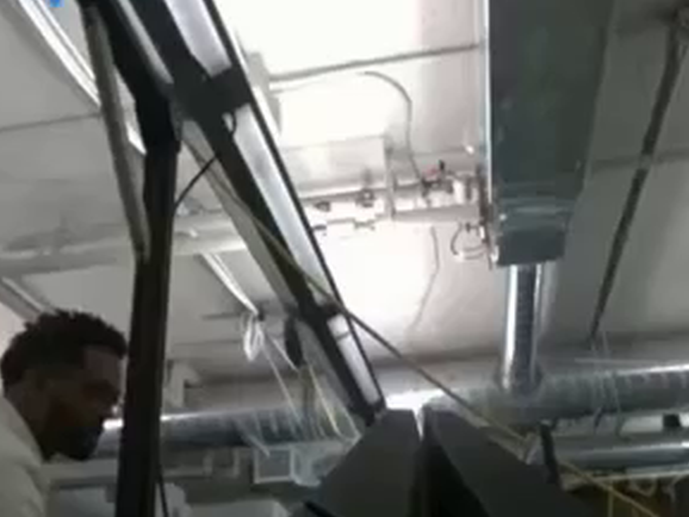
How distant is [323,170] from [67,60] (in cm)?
83.4

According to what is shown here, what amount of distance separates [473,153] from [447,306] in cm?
92.4

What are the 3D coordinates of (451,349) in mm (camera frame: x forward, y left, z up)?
(3598, -500, -425)

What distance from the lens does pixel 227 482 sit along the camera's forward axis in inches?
171.58

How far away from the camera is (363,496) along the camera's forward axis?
2.98 inches

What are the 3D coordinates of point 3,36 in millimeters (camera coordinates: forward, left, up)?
(2090, 894, 579)

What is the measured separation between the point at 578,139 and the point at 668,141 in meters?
0.625

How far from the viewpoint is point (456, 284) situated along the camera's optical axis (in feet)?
10.305

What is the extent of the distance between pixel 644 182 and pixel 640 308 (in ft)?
2.862

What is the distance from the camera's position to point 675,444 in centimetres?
401.6

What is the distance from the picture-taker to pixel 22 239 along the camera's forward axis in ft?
9.235

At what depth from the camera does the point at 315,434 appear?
410.5cm

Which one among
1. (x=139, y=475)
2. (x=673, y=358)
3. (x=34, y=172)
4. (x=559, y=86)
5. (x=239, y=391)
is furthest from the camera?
(x=239, y=391)

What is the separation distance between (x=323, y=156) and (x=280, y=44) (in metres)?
0.462

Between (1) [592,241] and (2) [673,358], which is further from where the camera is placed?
(2) [673,358]

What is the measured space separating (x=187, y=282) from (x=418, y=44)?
59.43 inches

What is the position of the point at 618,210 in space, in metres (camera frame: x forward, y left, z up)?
(2.812, -0.992, 0.169)

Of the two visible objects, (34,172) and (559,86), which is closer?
(559,86)

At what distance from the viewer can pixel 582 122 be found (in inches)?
79.31

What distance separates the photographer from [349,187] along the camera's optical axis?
2.640m

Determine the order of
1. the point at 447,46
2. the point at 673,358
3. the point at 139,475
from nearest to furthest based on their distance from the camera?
1. the point at 139,475
2. the point at 447,46
3. the point at 673,358

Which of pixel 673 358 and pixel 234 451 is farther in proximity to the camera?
pixel 234 451

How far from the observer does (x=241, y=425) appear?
4.035m
